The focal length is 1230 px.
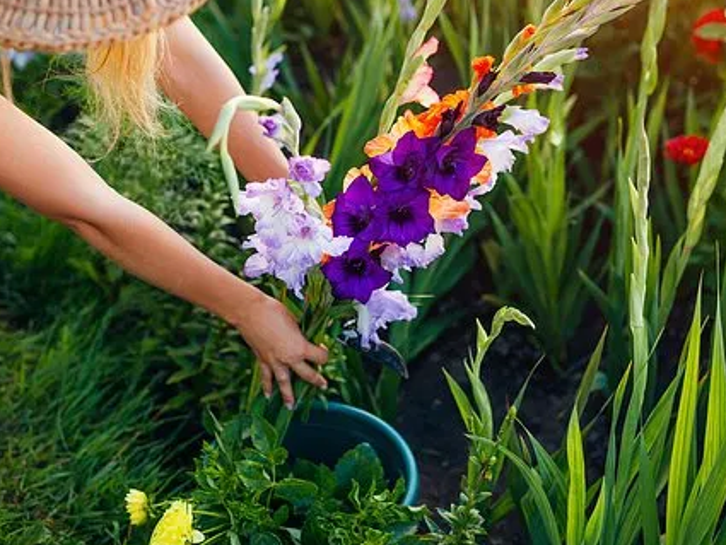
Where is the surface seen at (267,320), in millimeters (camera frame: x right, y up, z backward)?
(-131, -66, -1683)

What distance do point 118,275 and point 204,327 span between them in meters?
0.30

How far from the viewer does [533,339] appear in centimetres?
239

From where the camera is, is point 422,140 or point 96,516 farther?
point 96,516

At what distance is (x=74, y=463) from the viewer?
217 centimetres

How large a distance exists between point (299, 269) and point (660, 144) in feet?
4.24

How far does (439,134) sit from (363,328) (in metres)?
0.31

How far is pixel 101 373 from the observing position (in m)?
2.34

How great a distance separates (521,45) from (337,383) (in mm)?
856

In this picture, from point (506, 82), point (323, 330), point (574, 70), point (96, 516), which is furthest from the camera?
point (574, 70)

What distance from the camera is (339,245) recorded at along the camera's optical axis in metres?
1.54

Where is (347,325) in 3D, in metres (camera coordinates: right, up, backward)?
(-0.02, -0.08, -1.76)

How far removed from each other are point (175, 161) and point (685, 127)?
3.28ft

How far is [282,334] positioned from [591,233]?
39.5 inches

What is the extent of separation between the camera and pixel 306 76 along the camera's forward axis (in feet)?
10.4

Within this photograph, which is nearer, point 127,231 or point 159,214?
point 127,231

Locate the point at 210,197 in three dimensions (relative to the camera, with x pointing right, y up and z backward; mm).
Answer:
(-285, 141, -2289)

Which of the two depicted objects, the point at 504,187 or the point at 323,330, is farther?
the point at 504,187

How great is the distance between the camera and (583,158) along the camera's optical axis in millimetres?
2583

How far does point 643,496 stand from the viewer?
1.58m

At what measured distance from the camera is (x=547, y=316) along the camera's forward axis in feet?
7.57

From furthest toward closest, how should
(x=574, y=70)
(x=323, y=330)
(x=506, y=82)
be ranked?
(x=574, y=70)
(x=323, y=330)
(x=506, y=82)

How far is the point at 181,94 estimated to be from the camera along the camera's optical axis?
182 cm
